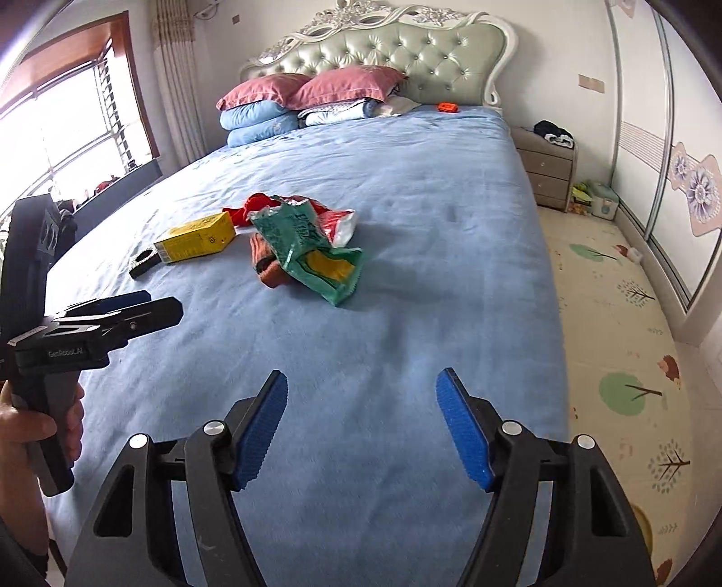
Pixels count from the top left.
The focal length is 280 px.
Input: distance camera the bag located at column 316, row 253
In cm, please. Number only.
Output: 21.9
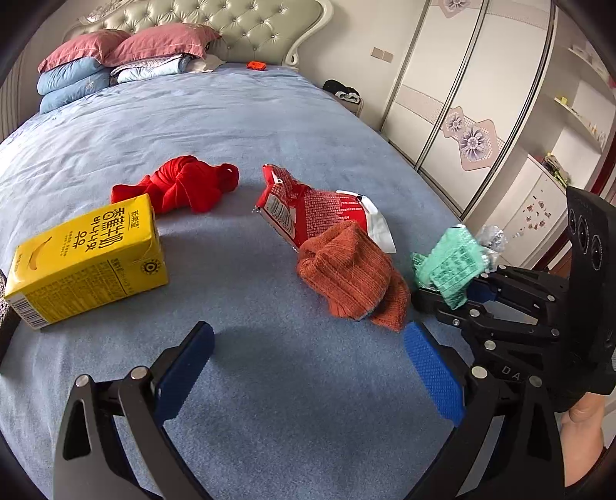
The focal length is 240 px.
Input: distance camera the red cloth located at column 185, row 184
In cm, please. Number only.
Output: 14.6
